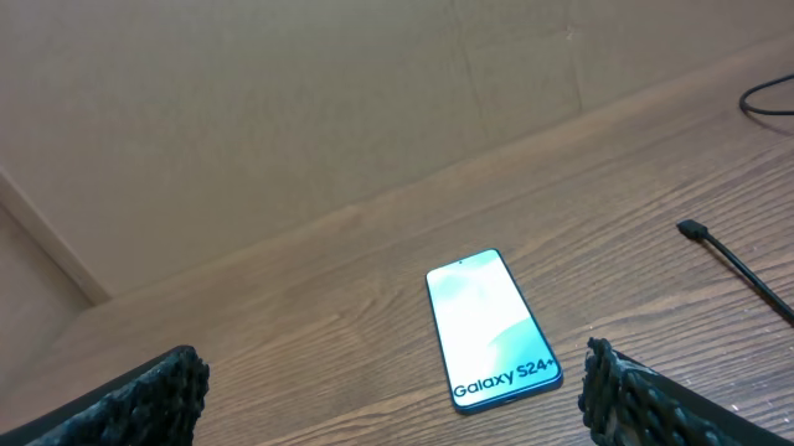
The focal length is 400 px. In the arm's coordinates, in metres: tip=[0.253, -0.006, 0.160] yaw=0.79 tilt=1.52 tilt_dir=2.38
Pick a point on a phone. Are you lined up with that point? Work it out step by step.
Phone: at (503, 367)
Spot straight below the gripper: below the picture
Offset right in the picture ≈ 0.021 m
Offset up in the picture ≈ 0.128 m
Picture right, in the arm's axes = (cos(yaw), sin(yaw)) = (cos(0.79), sin(0.79)) = (0.704, 0.710)
Picture up, in the arm's axes = (-sin(yaw), cos(yaw)) = (-0.710, 0.704)
Move = offset right · picture right + offset up · picture up = 0.021 · (0.704, 0.710) + 0.128 · (-0.710, 0.704) = (-0.076, 0.105) m
New position = tip + move = (0.253, -0.006) + (-0.076, 0.105) = (0.177, 0.099) m
Distance to move = √((-0.076)² + 0.105²) = 0.130 m
Lined up (within 0.02 m)? 0.130 ≥ 0.02, so no
